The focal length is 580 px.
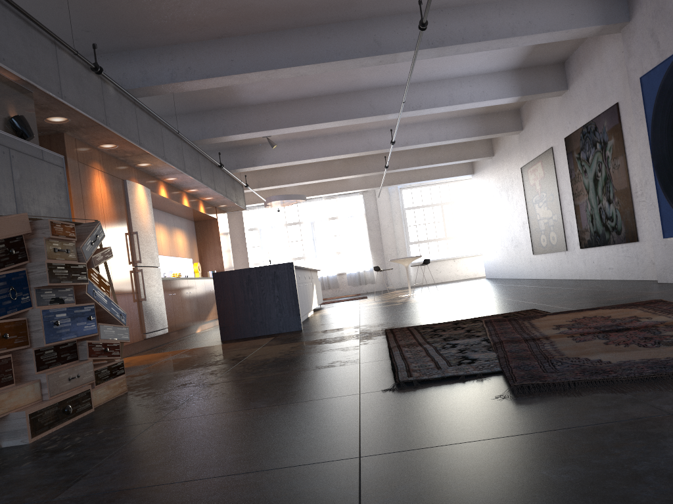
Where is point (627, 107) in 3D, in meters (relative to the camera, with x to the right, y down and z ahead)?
(3.87, -2.28, 8.46)

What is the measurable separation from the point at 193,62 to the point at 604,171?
6543 mm

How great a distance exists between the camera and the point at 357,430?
2.39 m

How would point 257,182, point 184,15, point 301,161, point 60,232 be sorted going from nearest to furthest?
1. point 60,232
2. point 184,15
3. point 301,161
4. point 257,182

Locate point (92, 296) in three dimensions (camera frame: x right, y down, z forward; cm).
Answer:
(-190, 22, 413)

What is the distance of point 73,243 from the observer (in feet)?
12.8

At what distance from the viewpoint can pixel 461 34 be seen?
7.63 m

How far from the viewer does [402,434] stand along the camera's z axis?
2253mm

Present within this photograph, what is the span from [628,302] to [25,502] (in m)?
5.43

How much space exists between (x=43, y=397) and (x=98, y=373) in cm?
68

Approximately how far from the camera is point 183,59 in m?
7.61

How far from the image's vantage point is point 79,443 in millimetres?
2853

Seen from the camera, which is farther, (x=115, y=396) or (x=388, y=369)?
(x=115, y=396)

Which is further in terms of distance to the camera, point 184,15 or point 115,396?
point 184,15

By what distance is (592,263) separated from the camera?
1050 cm

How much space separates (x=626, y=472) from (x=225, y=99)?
9.59 metres

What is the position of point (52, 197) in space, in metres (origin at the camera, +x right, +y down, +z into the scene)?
(-2.76, -0.60, 5.20)

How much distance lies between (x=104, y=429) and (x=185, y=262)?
10.3 meters

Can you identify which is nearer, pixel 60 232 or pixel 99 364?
pixel 60 232

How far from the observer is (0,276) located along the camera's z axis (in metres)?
3.18

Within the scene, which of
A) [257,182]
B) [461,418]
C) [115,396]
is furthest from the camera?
[257,182]

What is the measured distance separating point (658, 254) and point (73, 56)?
24.3 feet

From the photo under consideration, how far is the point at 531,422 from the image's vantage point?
217cm
